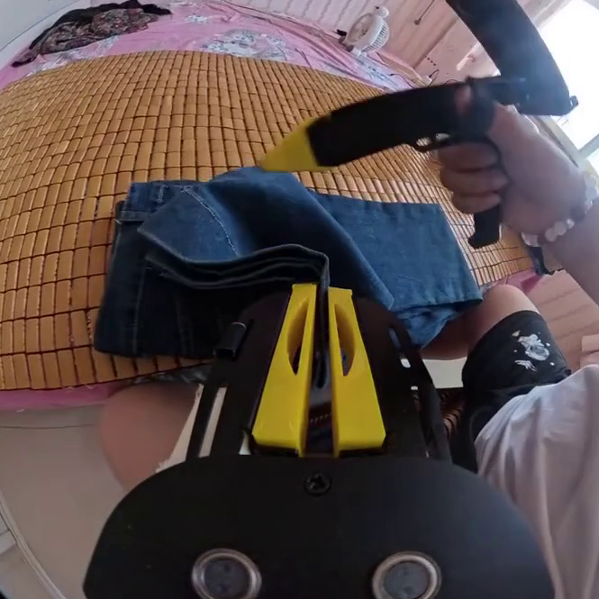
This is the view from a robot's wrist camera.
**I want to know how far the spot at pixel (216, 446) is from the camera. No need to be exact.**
0.06 m

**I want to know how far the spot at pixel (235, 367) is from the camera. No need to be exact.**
0.08 m

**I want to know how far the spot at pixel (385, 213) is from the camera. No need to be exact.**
0.43 m

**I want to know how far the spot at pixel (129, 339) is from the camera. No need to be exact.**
0.24 m

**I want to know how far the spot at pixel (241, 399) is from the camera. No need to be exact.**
0.07 m

